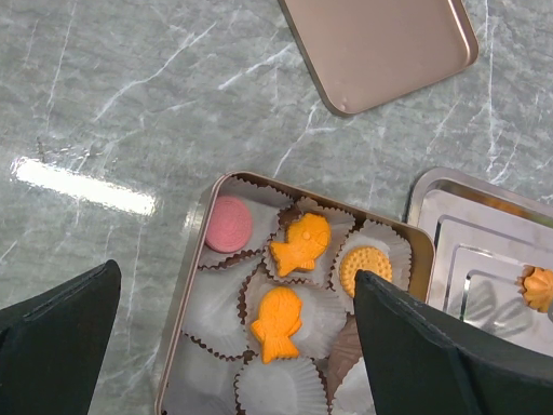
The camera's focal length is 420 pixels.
[request] If you cropped inward from the right edge of this photo, which would be cut off first, the pink cookie at pixel [228, 233] or the round orange cookie at pixel [363, 258]?
A: the round orange cookie B: the pink cookie
[reply] A
[request] Measuring each object's horizontal distance from the right edge of the image, which is closer, the round orange cookie at pixel [363, 258] or the pink cookie at pixel [228, 233]?
A: the pink cookie B: the round orange cookie
[reply] B
